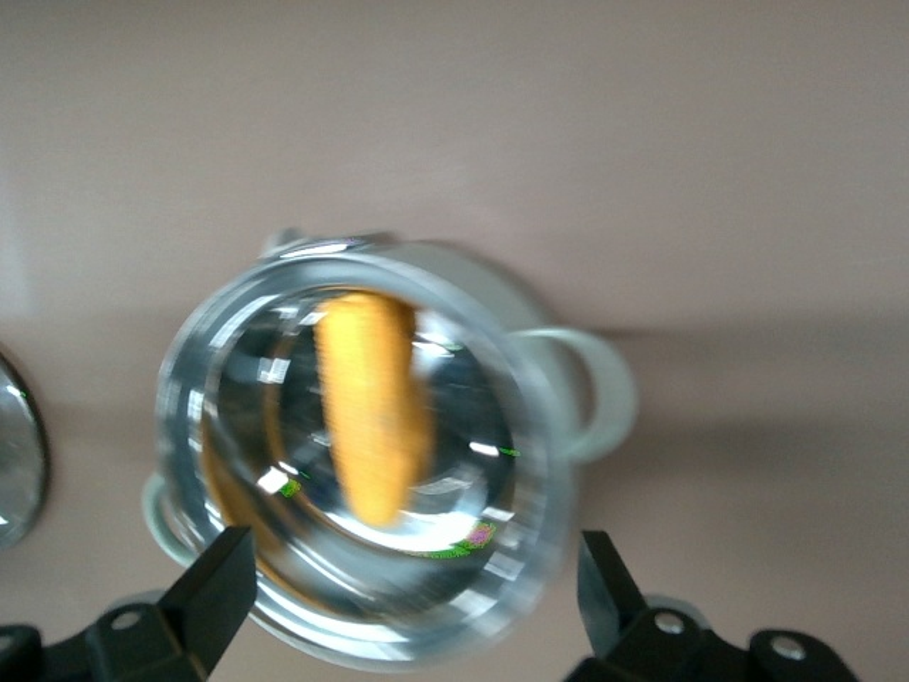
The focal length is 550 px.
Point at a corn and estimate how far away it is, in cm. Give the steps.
Position in the image: (374, 404)
Endpoints: (326, 416), (423, 400)
Size in the image = sqrt((423 - 326)**2 + (416 - 400)**2) = 98 px
Physical size ~ 6.0 cm
Depth = focal length * physical size / size in the image = 550 * 6.0 / 98 = 33.7 cm
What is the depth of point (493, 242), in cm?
39.8
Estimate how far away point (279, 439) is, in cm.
36.3
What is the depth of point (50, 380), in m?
0.514
